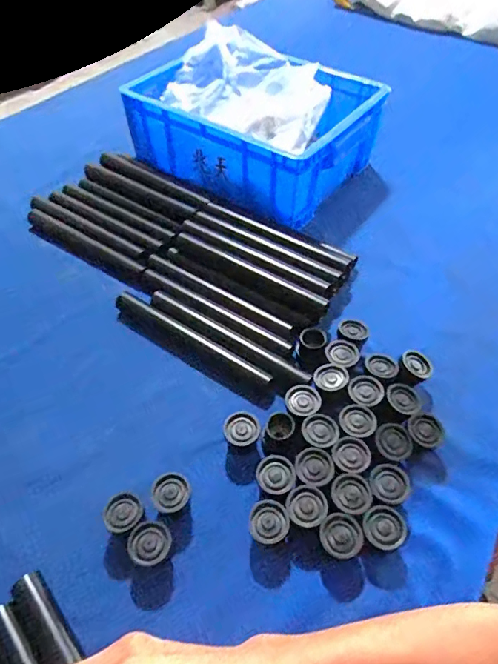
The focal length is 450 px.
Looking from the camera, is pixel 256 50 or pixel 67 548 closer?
pixel 67 548

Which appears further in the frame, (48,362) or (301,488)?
(48,362)

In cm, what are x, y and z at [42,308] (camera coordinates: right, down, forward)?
(-26.2, -3.0, 57.1)

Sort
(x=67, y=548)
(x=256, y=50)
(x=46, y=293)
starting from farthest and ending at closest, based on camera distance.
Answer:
1. (x=256, y=50)
2. (x=46, y=293)
3. (x=67, y=548)

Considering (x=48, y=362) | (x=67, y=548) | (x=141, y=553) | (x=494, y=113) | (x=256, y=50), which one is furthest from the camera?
(x=494, y=113)

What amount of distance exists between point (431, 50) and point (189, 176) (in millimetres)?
846

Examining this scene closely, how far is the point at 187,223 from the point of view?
616mm

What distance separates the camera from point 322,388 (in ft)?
1.525

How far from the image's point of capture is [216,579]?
0.392 metres

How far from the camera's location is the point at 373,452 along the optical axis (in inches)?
16.60

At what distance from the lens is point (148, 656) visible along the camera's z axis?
27.5 cm

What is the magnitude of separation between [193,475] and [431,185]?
1.244 meters

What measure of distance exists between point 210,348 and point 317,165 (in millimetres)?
292

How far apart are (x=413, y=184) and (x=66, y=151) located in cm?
103.6

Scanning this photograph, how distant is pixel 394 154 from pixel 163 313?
1.190 m

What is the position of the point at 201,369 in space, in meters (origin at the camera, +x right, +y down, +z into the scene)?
(-0.055, 0.043, 0.515)

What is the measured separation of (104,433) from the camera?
48.0cm

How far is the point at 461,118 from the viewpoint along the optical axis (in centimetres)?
119.6

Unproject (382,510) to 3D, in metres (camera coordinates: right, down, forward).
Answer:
(0.116, 0.156, 0.392)

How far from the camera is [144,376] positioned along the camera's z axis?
0.515m

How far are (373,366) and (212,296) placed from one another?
21.8 cm

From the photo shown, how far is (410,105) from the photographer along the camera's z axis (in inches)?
51.28

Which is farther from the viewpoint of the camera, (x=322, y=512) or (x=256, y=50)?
(x=256, y=50)
